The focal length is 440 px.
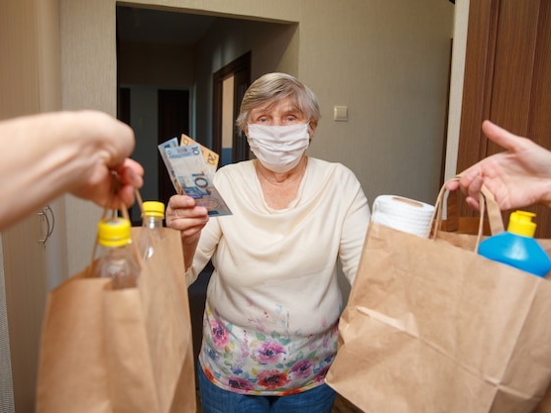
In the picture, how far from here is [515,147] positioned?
2.50 feet

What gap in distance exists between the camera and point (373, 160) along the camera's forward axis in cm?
302

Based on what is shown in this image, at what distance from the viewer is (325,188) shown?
1.25 metres

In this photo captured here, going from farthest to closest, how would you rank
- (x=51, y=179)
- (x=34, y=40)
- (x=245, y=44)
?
(x=245, y=44) → (x=34, y=40) → (x=51, y=179)

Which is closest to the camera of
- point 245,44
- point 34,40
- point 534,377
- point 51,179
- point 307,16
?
point 51,179

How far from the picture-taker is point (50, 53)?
195 cm

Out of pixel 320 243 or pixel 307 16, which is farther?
pixel 307 16

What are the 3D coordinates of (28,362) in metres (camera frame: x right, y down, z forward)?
(-0.86, 0.55, 1.52)

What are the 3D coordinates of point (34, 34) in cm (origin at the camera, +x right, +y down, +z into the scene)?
(-90, -64, 163)

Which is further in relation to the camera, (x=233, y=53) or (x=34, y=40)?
(x=233, y=53)

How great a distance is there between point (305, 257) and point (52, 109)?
4.81 feet

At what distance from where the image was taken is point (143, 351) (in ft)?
1.63

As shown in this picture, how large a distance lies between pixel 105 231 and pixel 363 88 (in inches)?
105

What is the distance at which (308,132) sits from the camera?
136cm

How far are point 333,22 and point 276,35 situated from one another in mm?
468

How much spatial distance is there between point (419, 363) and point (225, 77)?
4.61 meters

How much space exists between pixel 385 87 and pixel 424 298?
2.55 meters

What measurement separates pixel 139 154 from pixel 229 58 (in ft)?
12.3

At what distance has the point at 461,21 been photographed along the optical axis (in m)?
1.44

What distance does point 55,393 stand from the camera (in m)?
0.50

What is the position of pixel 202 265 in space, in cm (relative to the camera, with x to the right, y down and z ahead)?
(-21, 17, 123)

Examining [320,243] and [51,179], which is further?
[320,243]

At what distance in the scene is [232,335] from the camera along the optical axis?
1.19m
